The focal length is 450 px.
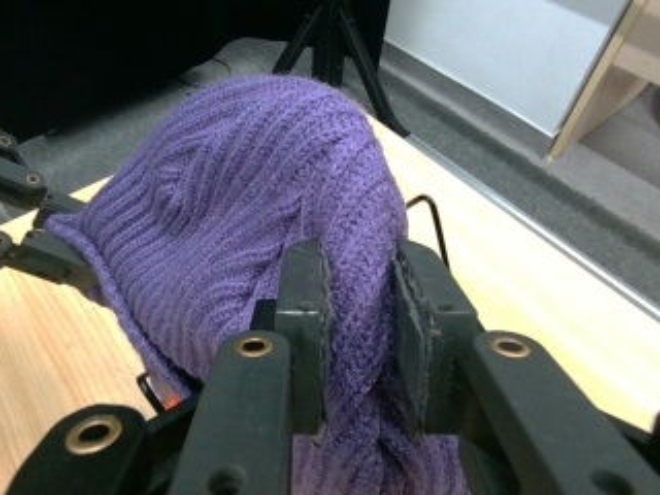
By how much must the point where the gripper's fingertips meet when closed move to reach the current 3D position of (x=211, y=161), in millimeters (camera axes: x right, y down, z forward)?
(-43, -35, 26)

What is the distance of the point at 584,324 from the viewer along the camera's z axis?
0.385 meters

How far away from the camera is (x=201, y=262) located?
0.144 metres

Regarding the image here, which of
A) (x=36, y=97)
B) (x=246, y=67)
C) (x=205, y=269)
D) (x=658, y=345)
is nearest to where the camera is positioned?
(x=205, y=269)

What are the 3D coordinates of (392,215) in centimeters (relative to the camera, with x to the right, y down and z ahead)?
(1.5, -0.8, 11.0)

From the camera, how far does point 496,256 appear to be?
0.425 meters

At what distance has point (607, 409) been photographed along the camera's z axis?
0.341 metres

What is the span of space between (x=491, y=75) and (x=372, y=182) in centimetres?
147.8

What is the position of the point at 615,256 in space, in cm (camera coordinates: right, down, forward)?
(73.4, 2.4, 116.5)

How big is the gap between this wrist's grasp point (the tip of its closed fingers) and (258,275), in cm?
3.1

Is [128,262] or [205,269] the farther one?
[128,262]

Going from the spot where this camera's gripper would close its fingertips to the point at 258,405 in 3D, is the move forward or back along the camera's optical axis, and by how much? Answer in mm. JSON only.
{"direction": "back", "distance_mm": 55}

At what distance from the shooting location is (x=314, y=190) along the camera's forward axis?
0.113 meters

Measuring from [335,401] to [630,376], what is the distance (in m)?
0.363

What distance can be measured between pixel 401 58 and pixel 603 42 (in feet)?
2.275

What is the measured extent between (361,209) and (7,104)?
152.9 cm

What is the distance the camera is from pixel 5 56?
116.5cm

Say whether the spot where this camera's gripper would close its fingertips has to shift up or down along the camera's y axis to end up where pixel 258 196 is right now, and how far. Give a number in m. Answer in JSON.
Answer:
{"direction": "up", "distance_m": 0.023}

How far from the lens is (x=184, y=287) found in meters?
0.147

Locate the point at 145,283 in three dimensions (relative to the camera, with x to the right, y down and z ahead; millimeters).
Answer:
(-70, 14, 166)

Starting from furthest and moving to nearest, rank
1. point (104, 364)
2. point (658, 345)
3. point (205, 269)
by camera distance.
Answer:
point (658, 345) → point (104, 364) → point (205, 269)

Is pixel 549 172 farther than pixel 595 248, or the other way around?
pixel 549 172

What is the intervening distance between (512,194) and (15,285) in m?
1.231

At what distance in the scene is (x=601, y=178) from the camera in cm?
132.7

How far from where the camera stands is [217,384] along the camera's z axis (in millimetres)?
61

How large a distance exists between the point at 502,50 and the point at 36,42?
4.337ft

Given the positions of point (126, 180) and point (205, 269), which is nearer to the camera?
point (205, 269)
